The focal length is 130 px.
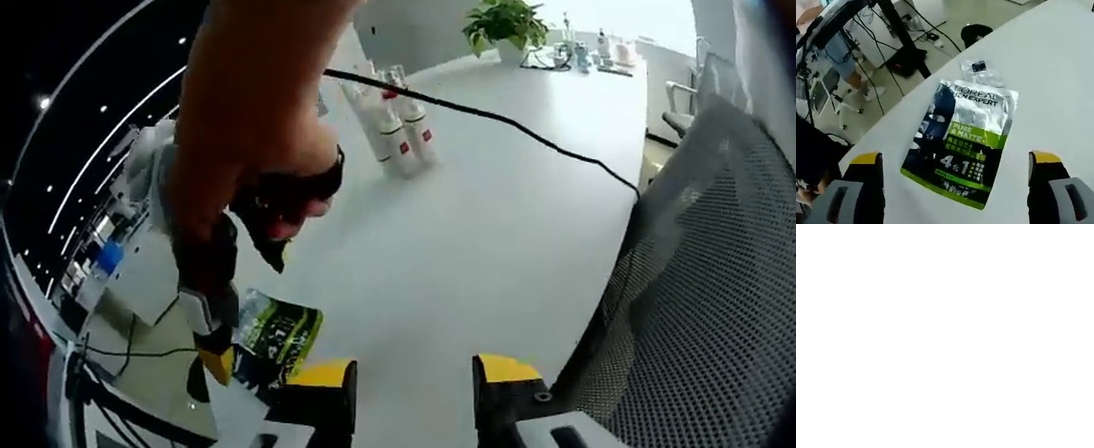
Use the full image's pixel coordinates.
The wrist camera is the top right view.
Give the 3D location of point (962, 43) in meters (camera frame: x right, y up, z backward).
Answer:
(0.186, 0.735, -1.288)

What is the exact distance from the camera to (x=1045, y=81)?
154 millimetres

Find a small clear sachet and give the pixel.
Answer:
(979, 66)

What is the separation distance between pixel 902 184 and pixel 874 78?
1615 mm

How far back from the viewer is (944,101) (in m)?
0.186

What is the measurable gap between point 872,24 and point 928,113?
4.758 feet

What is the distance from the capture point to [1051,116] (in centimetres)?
13.5

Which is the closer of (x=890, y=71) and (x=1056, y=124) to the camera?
(x=1056, y=124)

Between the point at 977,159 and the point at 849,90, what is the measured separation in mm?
1947

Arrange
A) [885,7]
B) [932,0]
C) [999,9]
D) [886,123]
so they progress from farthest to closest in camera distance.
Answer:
[999,9]
[932,0]
[885,7]
[886,123]

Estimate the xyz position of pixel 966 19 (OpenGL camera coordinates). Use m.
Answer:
(0.283, 1.294, -1.497)

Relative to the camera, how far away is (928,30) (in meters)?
1.523

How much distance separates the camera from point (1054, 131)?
0.126 meters

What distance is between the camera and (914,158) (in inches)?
6.45

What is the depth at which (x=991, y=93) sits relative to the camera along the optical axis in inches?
6.83

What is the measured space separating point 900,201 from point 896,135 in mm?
98

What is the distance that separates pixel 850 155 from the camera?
194 mm

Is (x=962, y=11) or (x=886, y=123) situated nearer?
(x=886, y=123)
